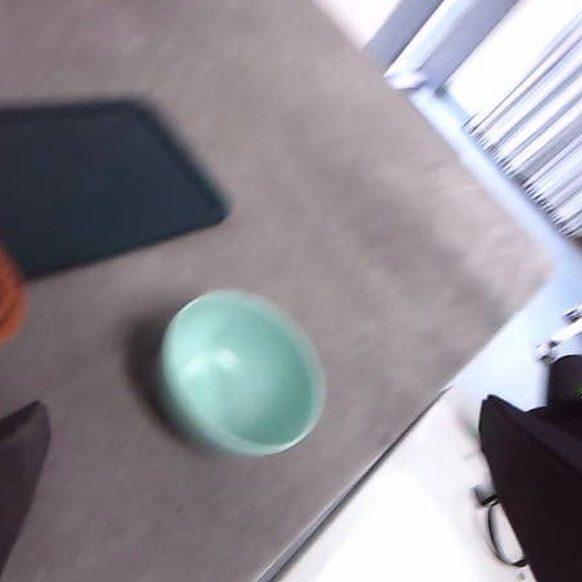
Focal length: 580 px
How far from the tips of my gripper is the mint-green bowl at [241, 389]?
~13.0 inches
